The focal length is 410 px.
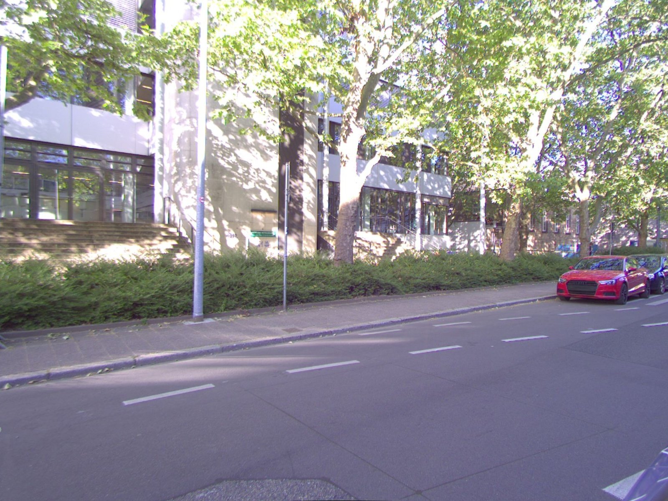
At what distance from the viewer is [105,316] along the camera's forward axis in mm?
7426

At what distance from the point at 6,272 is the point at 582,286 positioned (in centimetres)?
1388

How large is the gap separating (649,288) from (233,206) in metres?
15.3

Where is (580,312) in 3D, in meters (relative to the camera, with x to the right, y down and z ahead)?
(5.97, 1.45, 9.95)

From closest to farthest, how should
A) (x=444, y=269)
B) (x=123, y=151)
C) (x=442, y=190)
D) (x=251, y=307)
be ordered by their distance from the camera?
(x=251, y=307)
(x=444, y=269)
(x=123, y=151)
(x=442, y=190)

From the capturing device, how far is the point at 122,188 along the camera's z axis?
20.1 meters

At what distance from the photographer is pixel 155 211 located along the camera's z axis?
1631 centimetres

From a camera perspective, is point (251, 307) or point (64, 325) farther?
point (251, 307)

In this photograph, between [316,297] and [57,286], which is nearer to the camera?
[57,286]

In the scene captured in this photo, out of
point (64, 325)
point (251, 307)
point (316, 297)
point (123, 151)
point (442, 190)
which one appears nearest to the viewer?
point (64, 325)

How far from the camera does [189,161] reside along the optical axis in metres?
16.6

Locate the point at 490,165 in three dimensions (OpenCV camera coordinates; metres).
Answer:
(6.50, -3.41, 17.08)

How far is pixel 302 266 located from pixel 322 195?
11220 mm

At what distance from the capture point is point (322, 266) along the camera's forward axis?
11644 millimetres

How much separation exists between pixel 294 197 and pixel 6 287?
43.3ft

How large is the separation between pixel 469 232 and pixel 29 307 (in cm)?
4157

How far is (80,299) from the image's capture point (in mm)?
7275

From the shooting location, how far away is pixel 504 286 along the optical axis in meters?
15.3

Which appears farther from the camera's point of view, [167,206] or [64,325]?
[167,206]

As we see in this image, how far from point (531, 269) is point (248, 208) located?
12026 mm

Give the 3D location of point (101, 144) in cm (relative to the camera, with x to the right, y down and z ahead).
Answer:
(-1028, -451, 1846)

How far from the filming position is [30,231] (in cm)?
1290

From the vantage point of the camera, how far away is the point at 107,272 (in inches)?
322
